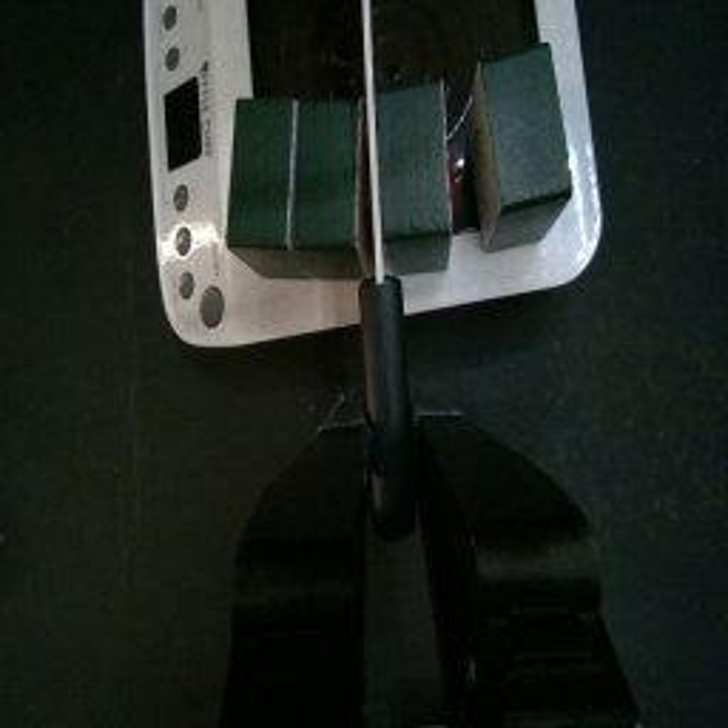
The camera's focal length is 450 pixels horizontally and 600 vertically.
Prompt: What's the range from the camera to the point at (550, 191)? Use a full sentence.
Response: The point at (550, 191) has a depth from the camera of 5 in.

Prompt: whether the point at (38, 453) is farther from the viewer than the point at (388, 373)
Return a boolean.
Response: True

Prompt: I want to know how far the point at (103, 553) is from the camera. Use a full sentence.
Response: The distance from the camera to the point at (103, 553) is 9 in.

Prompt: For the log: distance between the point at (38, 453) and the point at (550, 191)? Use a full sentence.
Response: The Euclidean distance from the point at (38, 453) to the point at (550, 191) measures 10 in.

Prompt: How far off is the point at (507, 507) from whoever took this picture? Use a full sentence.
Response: The camera is separated from the point at (507, 507) by 3 in.

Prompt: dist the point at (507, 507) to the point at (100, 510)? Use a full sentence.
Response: A string stretched from the point at (507, 507) to the point at (100, 510) would measure 8 in.

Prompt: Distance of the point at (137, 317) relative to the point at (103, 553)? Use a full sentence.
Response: Taking depth into account, the point at (103, 553) and the point at (137, 317) are 4 in apart.

